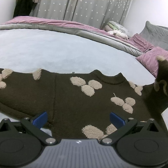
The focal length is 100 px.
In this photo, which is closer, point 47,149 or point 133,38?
point 47,149

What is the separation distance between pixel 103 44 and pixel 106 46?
66 millimetres

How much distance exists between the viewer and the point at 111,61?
558 millimetres

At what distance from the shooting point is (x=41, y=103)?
0.187 metres

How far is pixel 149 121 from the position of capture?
0.256 feet

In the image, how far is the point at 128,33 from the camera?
5.145 ft

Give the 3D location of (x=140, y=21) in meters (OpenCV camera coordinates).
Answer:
(1.206, -1.347, 1.455)

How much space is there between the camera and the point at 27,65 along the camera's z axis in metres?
0.301

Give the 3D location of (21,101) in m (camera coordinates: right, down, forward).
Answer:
(-0.131, 0.035, 0.170)

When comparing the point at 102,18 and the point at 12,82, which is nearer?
the point at 12,82

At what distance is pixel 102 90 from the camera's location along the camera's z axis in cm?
29.9

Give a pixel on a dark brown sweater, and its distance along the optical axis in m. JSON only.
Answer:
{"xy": [72, 98], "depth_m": 0.234}

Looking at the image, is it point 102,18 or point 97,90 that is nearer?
point 97,90

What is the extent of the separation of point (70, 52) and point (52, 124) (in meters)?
0.400

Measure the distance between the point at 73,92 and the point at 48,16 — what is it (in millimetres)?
2280

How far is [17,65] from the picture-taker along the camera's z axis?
28.3 centimetres

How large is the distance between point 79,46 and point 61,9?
182.7 cm

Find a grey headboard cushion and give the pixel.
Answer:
[161,35]

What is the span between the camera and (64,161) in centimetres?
3.8
